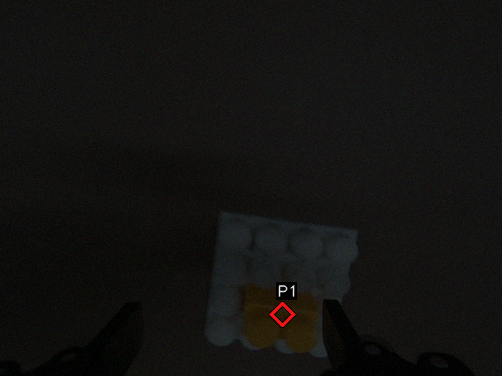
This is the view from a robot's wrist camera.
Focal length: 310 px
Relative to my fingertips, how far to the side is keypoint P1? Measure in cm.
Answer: right 3.4
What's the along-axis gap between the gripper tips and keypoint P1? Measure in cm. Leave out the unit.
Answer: 8.5
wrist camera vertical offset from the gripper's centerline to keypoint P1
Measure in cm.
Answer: down 4.9
